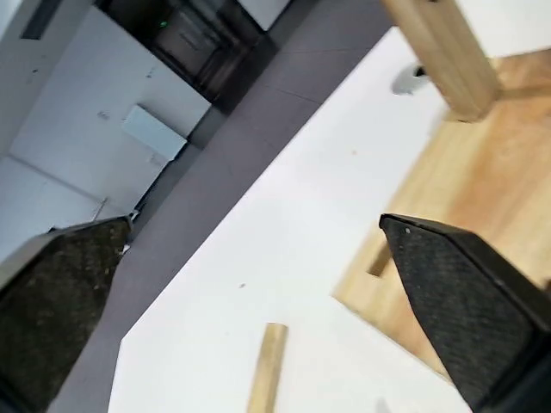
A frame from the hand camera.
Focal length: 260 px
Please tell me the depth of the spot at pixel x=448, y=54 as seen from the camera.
16.6cm from the camera.

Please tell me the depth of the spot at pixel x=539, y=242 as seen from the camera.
14.1cm from the camera.

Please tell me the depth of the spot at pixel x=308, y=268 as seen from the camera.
28.8cm from the camera.

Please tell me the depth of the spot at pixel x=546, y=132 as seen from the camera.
15.8cm from the camera.

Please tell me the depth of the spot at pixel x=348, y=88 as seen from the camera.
43.3cm from the camera.

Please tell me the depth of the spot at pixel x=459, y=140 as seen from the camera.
20.0cm from the camera.

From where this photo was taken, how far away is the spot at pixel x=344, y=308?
It's roughly 22.4cm from the lens.

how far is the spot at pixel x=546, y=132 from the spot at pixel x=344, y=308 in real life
I get 18.1cm.

